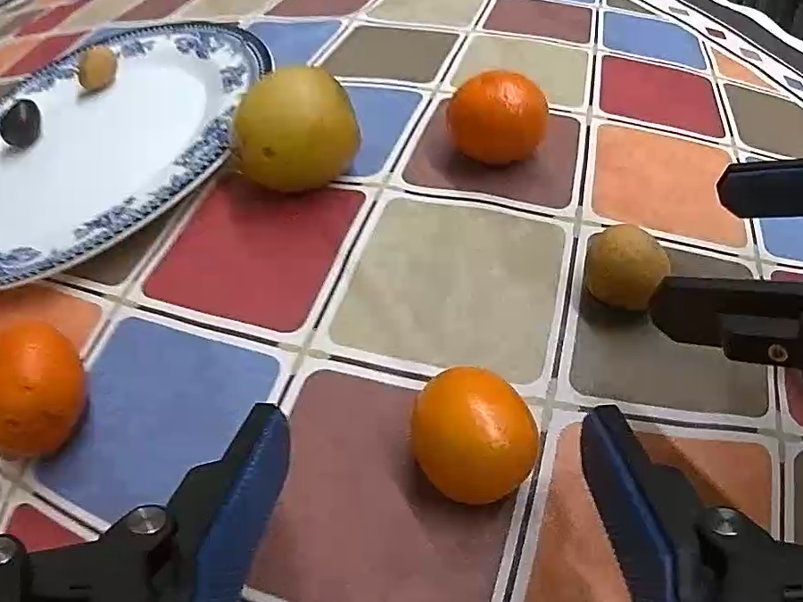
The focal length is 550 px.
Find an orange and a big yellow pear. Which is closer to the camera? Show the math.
Orange: at (475, 435), depth ≈ 12.0 cm
Big yellow pear: at (296, 127), depth ≈ 18.1 cm
Compare the depths: 12.0 < 18.1
Answer: orange
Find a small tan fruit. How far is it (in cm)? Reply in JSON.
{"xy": [95, 67], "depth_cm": 25.9}
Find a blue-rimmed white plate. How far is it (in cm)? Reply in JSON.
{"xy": [147, 194], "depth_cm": 19.5}
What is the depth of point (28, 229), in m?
0.195
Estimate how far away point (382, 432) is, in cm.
14.7
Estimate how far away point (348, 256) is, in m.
0.189
